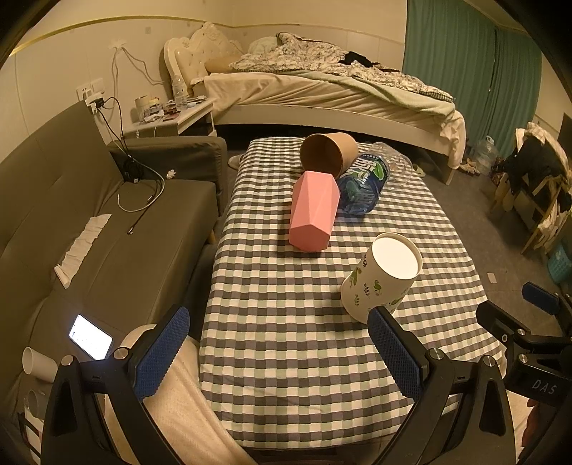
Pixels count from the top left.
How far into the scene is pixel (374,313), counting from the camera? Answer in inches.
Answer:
3.9 inches
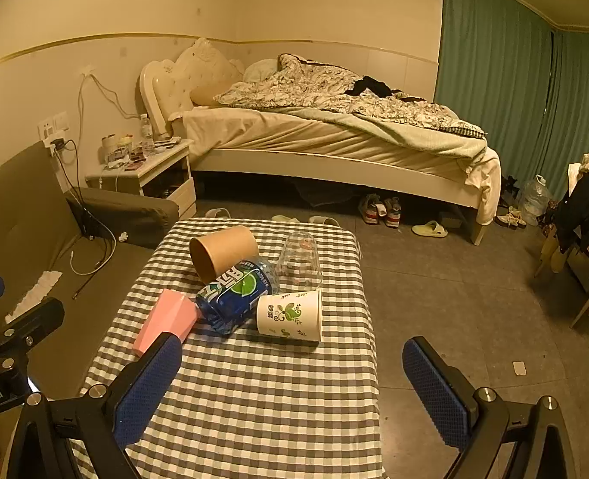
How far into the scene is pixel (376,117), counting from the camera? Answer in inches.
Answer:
49.1 inches
